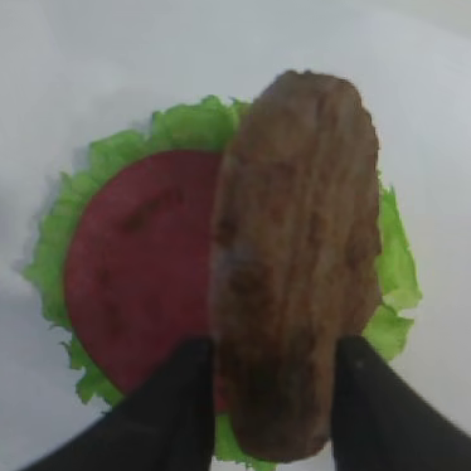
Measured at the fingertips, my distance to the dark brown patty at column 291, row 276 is 3.3 centimetres.
